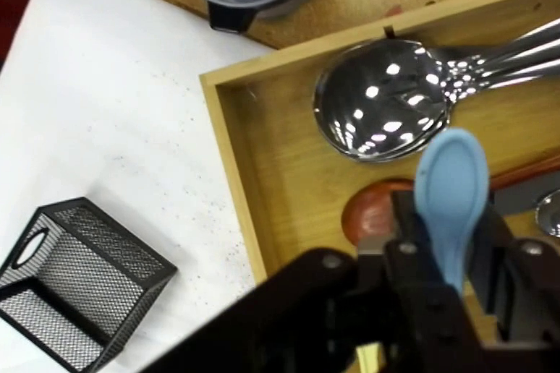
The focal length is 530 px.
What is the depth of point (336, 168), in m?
0.317
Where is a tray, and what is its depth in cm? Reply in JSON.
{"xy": [293, 181], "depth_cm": 32.1}
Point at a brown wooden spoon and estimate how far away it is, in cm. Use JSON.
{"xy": [364, 219], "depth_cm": 30.5}
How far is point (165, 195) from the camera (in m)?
0.458
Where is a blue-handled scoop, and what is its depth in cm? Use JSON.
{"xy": [451, 179], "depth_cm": 16.0}
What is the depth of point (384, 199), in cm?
30.2
